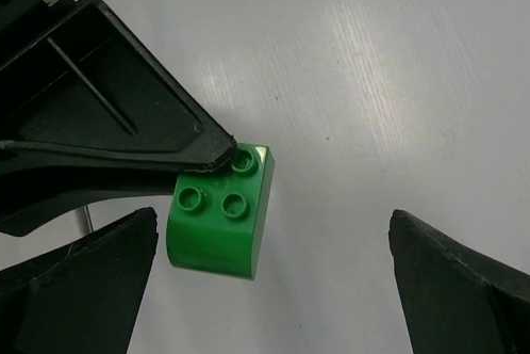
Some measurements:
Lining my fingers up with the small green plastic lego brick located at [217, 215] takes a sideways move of 19 millimeters to the left.
